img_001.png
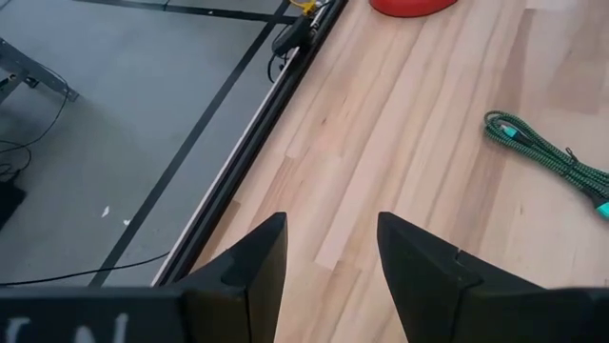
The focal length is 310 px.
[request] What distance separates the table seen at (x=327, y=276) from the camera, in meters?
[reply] 0.32 meters
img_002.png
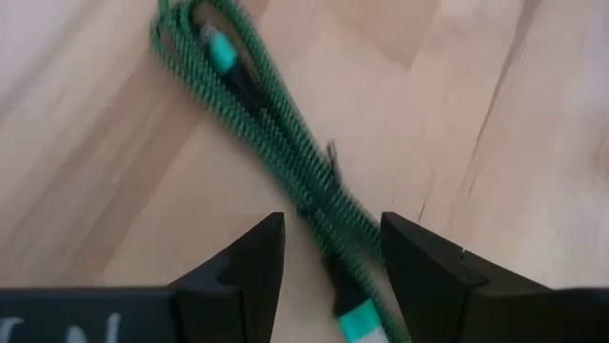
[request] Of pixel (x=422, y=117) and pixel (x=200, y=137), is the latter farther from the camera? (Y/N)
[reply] N
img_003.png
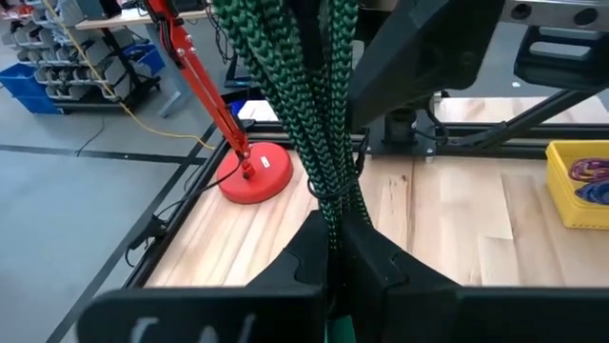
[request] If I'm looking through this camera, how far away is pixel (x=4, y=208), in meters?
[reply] 2.14 meters
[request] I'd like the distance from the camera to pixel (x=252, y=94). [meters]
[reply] 1.24 meters
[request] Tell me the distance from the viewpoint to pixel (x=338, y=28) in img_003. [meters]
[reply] 0.07 meters
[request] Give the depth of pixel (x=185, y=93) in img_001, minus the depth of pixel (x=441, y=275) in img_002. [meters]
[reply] 1.82 meters
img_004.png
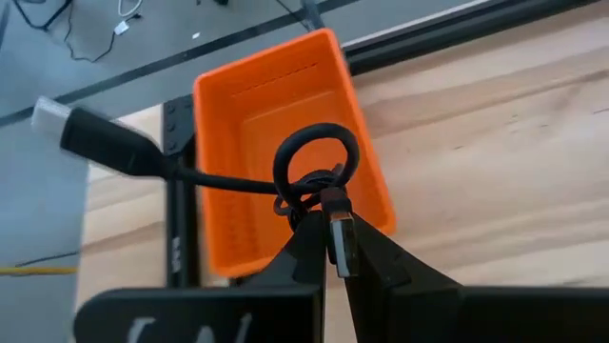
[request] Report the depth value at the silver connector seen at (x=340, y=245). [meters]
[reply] 0.09 meters
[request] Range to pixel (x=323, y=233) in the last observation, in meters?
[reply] 0.09 meters
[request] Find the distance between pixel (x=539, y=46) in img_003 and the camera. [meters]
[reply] 0.14 meters
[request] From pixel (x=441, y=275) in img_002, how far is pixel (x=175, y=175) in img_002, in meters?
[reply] 0.09 meters
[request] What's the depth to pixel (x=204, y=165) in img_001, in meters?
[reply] 1.59 meters
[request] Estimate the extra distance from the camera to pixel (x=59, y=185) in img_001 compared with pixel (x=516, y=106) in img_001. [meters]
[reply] 1.49 meters
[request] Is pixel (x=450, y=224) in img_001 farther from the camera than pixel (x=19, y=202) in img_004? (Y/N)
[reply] N
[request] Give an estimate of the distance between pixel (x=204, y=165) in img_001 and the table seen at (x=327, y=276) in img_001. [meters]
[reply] 1.40 meters
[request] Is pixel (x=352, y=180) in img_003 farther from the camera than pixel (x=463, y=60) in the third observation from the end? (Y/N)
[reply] N
